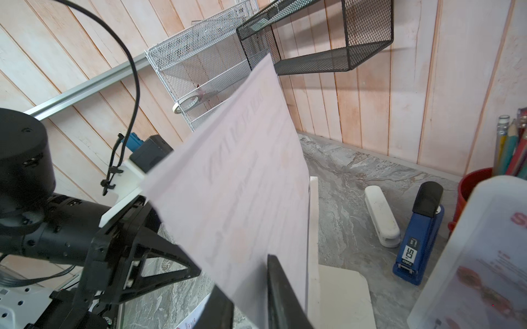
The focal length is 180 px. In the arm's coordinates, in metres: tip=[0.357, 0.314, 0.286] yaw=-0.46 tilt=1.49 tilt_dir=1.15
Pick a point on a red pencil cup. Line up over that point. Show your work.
Red pencil cup: at (464, 187)
Spot straight below the gripper: (254, 267)
Error right in the picture ≈ 0.228 m
Error up in the picture ≈ 0.135 m
Picture right, in the arm's axes = (cos(yaw), sin(yaw)) = (cos(-0.46), sin(-0.46)) = (0.896, -0.444)
Picture up, in the arm's axes = (-sin(yaw), cos(yaw)) = (0.444, 0.896)
Move = error right × picture right + error up × picture up = 0.228 × (0.896, -0.444) + 0.135 × (0.444, 0.896) = (0.264, 0.020) m
Goal = tip + move = (0.357, 0.314) + (0.264, 0.020) = (0.621, 0.334) m
Length of the move = √(0.264² + 0.020²) = 0.265 m
Lined up before moving (within 0.02 m)? 0.265 ≥ 0.02, so no
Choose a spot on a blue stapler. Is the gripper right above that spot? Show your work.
Blue stapler: at (429, 211)
Spot straight below the gripper: (254, 267)
Error right in the picture ≈ 0.204 m
Error up in the picture ≈ 0.152 m
Picture right, in the arm's axes = (cos(yaw), sin(yaw)) = (cos(-0.46), sin(-0.46)) = (0.896, -0.444)
Picture up, in the arm's axes = (-sin(yaw), cos(yaw)) = (0.444, 0.896)
Move = error right × picture right + error up × picture up = 0.204 × (0.896, -0.444) + 0.152 × (0.444, 0.896) = (0.250, 0.046) m
Goal = tip + move = (0.357, 0.314) + (0.250, 0.046) = (0.607, 0.360) m
Length of the move = √(0.250² + 0.046²) = 0.254 m
Lined up (within 0.02 m)? 0.254 ≥ 0.02, so no
